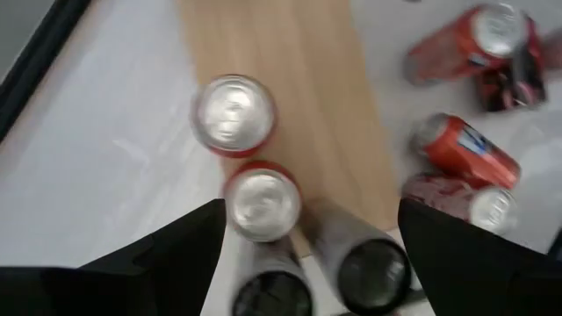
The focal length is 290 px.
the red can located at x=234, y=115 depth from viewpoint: 20 centimeters
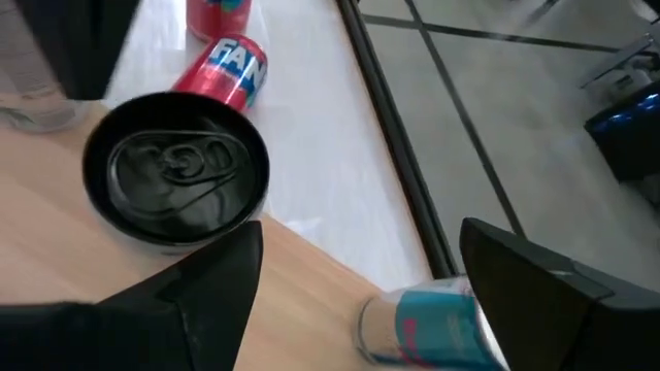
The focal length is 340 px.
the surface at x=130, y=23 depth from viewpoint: 11 centimeters
